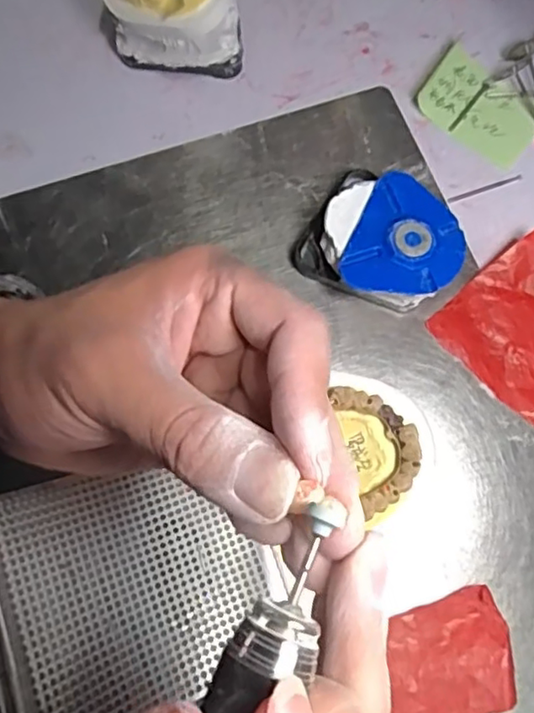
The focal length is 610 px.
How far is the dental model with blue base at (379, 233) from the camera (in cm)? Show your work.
Opposite edges: (325, 200), (449, 287)
Physical size ≈ 7.5 cm
Size in the image = √((449 − 325)² + (287 − 200)²) = 151 px
Distance from the camera = focal length × physical size / size in the image = 610 × 7.5 / 151 = 30.3 cm
